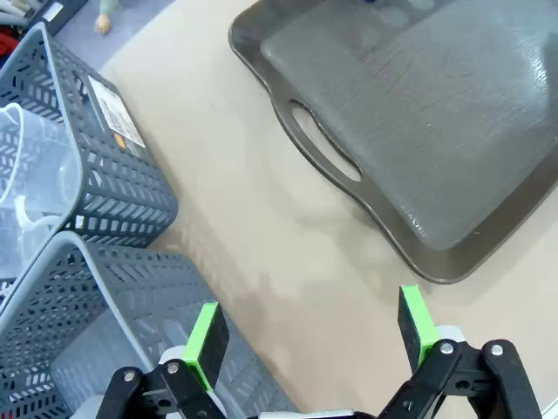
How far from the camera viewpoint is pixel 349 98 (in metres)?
0.25

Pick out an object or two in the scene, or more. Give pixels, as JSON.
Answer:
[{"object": "grey mesh baskets", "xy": [122, 175]}, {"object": "clear plastic beaker", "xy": [31, 183]}]

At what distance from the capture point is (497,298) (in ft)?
0.68

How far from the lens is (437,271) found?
0.20 meters

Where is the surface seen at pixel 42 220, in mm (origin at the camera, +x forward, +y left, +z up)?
(224, 210, -5)

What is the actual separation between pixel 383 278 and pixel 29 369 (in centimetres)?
42.8

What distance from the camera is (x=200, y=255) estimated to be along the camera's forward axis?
269 mm

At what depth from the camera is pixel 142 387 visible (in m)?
0.09

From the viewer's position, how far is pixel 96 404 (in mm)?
255

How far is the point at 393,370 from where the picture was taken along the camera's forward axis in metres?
0.22

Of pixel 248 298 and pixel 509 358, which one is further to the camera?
pixel 248 298

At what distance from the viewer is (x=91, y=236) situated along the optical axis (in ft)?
0.62

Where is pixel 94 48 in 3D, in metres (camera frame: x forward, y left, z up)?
(1.623, 1.221, 1.091)

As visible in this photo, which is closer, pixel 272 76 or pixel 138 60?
pixel 272 76

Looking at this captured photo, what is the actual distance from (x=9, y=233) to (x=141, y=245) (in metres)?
0.16

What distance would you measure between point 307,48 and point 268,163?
0.11 metres

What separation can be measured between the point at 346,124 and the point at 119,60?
0.940 ft

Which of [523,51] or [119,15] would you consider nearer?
[523,51]
